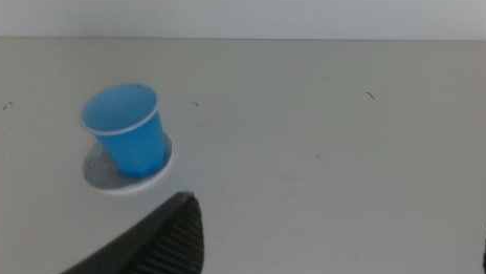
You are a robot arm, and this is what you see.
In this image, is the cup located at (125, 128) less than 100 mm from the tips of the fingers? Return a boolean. False
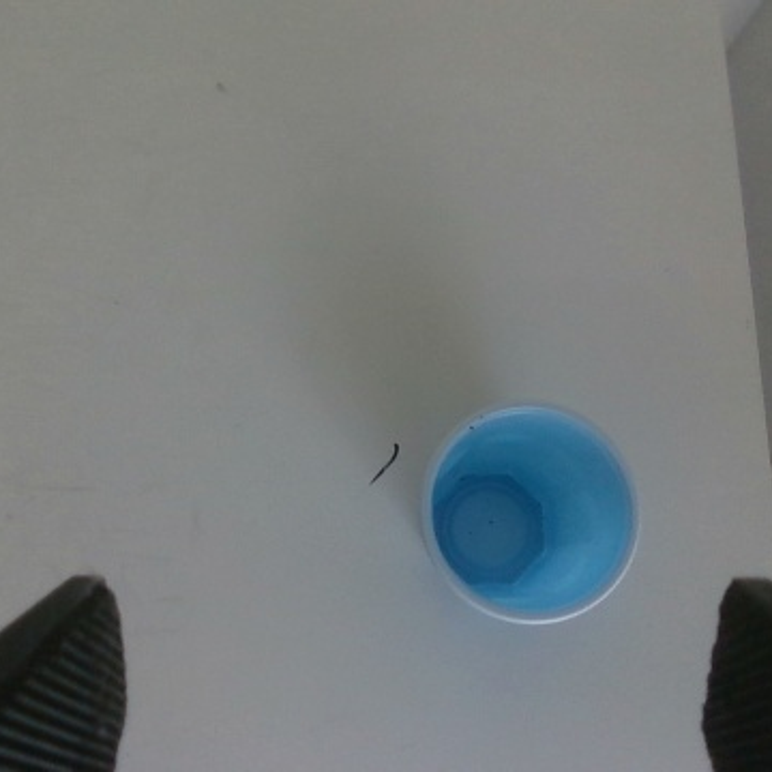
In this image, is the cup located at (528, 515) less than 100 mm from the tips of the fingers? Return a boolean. False
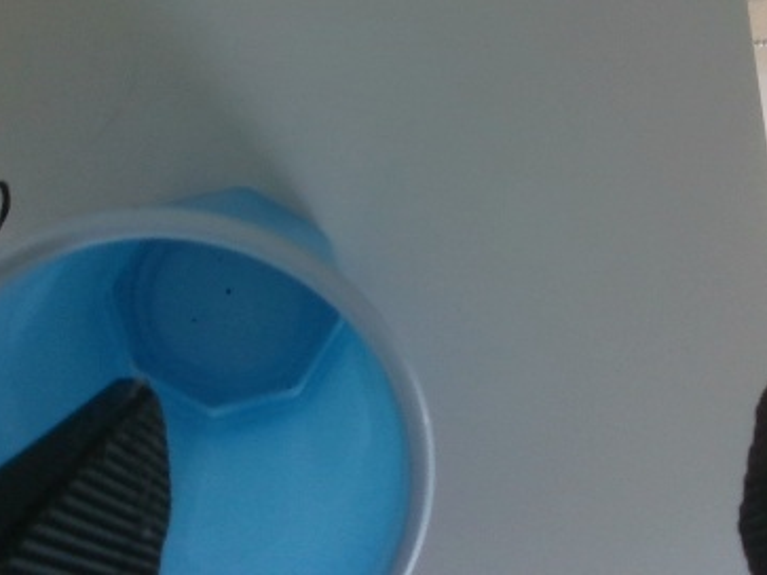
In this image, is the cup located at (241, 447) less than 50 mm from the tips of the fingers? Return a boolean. False
